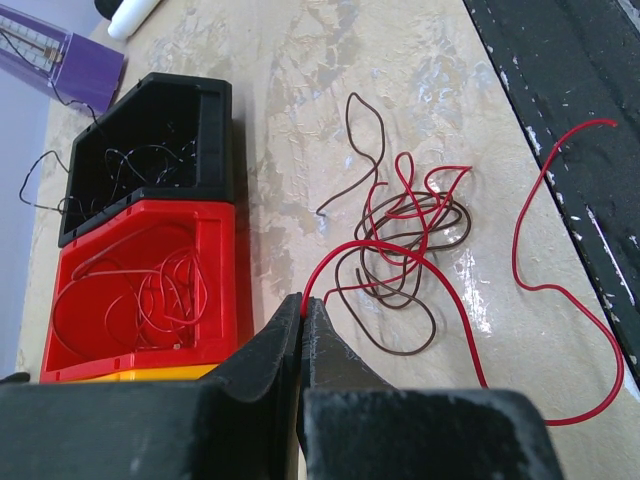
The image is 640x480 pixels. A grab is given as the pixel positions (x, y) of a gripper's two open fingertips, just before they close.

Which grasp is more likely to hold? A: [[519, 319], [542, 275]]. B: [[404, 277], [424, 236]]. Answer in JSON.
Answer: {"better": "B", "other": "misses"}

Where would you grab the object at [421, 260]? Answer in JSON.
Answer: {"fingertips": [[402, 285], [427, 229]]}

